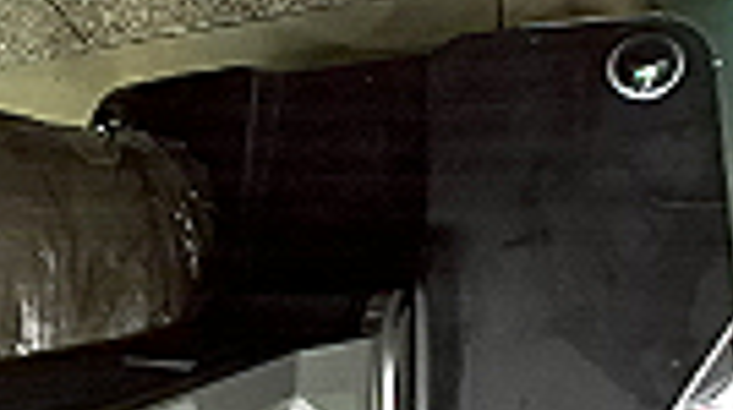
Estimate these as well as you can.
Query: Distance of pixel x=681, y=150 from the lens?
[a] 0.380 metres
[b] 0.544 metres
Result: [a]
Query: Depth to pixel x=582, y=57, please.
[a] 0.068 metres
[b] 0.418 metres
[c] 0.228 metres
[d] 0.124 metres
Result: [b]
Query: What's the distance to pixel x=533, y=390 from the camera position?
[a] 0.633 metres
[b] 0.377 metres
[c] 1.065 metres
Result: [b]
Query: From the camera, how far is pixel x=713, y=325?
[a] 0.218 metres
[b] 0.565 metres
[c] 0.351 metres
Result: [c]
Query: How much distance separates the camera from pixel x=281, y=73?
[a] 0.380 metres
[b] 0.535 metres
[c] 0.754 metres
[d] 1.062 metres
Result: [b]
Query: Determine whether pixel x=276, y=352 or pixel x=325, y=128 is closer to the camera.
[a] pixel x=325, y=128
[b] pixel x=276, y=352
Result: [b]
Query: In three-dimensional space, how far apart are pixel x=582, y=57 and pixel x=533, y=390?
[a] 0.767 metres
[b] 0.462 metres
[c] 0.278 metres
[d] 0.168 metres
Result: [c]
